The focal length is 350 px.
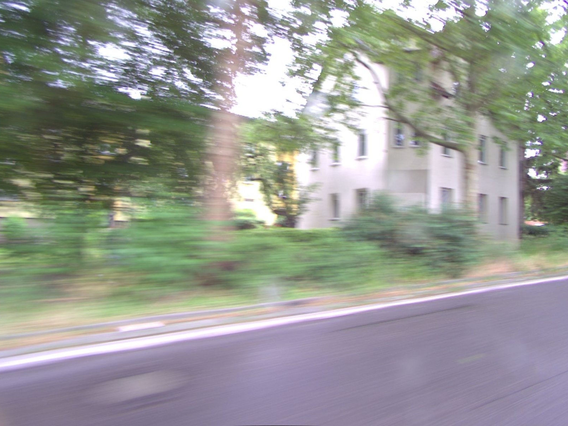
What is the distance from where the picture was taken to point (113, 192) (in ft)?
35.2

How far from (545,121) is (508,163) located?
389 inches

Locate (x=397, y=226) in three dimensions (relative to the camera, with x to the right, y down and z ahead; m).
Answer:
(2.54, 0.30, 7.92)

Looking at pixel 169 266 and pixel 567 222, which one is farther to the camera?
pixel 567 222

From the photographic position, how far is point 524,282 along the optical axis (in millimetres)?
8211

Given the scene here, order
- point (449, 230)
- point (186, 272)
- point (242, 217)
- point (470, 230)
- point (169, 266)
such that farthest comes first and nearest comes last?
point (242, 217) → point (470, 230) → point (449, 230) → point (186, 272) → point (169, 266)

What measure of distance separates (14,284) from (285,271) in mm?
7138

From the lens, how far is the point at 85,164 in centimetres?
981

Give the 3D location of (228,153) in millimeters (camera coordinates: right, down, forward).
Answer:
(-998, -1022, 6229)

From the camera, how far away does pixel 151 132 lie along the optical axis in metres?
10.8

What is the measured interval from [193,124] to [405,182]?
40.9 ft

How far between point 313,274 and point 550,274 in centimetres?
682

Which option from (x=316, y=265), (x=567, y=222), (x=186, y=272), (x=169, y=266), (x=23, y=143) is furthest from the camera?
(x=567, y=222)

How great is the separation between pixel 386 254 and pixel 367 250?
1.45 m

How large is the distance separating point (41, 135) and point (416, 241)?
1057 cm

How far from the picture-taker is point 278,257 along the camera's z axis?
6.13 metres

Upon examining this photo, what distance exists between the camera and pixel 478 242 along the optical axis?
31.5 feet

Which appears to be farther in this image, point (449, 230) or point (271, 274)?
point (449, 230)

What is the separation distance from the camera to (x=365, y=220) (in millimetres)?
8316

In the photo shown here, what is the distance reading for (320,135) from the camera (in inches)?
435

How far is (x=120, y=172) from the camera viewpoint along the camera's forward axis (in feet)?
32.6

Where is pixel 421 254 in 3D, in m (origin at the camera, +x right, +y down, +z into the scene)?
(3.07, 0.88, 7.84)
